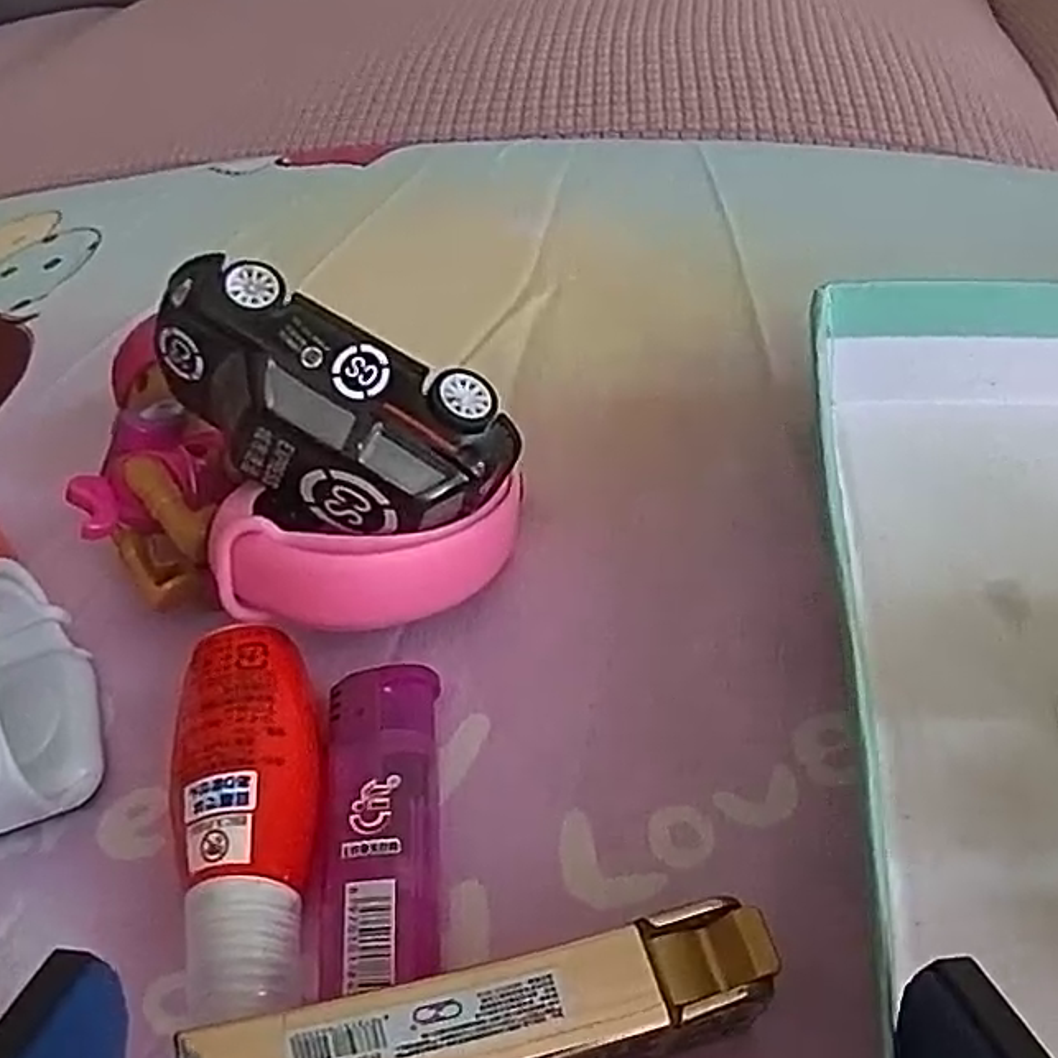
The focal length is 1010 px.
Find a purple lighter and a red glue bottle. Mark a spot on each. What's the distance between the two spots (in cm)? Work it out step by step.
Purple lighter: pixel (377, 830), depth ≈ 16.1 cm
Red glue bottle: pixel (247, 798), depth ≈ 16.1 cm
Offset in the image plane ≈ 2.2 cm
Depth offset = 16.1 - 16.1 = 0.0 cm
Distance = √(offset in the image plane² + depth offset²) = √(2.2² + 0.0²) = 2.2 cm
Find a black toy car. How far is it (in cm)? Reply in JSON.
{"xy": [336, 402], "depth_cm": 16.8}
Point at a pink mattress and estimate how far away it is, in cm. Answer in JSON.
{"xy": [484, 23], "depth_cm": 42.8}
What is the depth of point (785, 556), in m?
0.19
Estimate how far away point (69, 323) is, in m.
0.29
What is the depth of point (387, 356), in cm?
17.2
